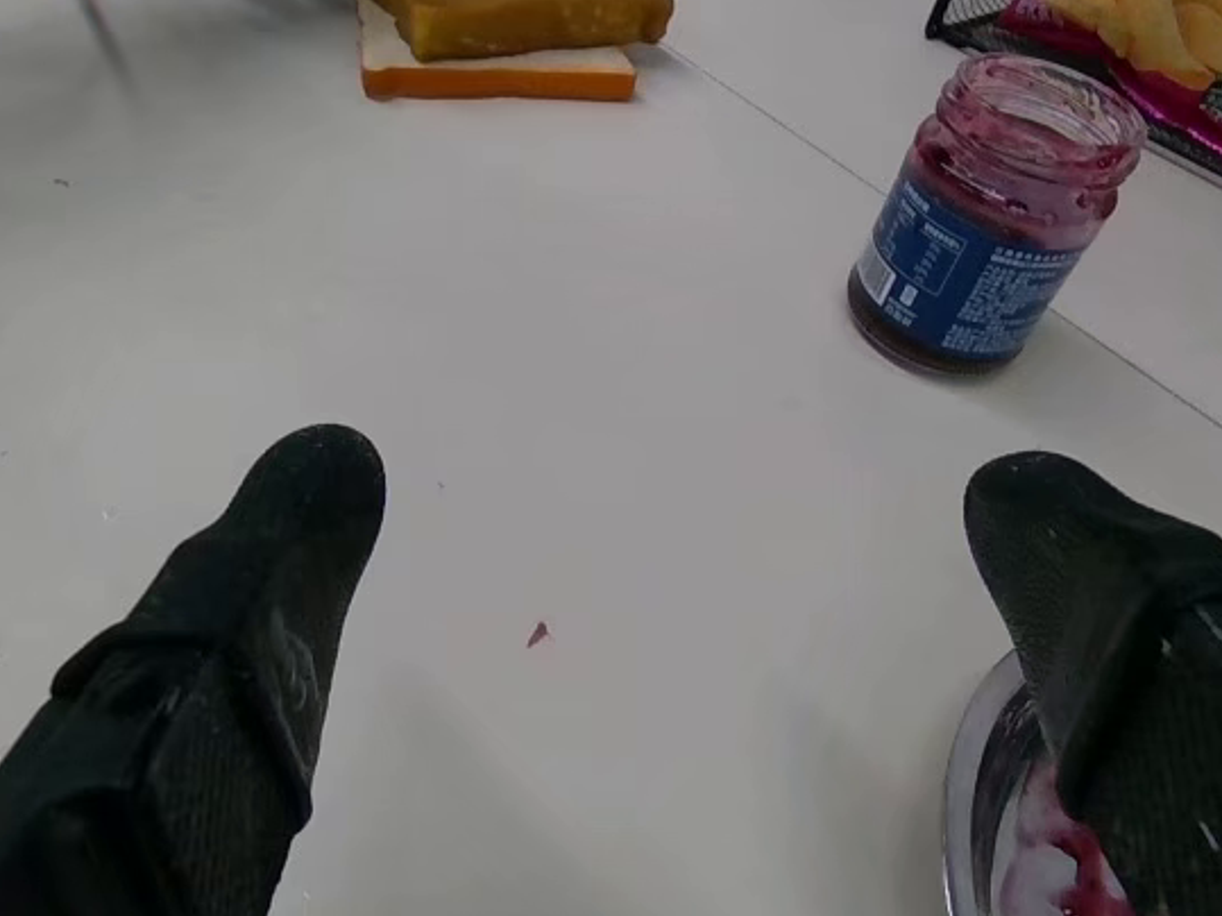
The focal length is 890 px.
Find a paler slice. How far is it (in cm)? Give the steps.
Position in the image: (499, 75)
Opposite edges: (359, 44), (620, 101)
Apparent size = √((620 − 359)² + (101 − 44)²) = 267 px
True size ≈ 10.7 cm
Depth = focal length × true size / apparent size = 890 × 10.7 / 267 = 35.7 cm
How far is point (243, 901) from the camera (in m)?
0.068
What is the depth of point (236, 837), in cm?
6.7
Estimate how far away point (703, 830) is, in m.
0.173
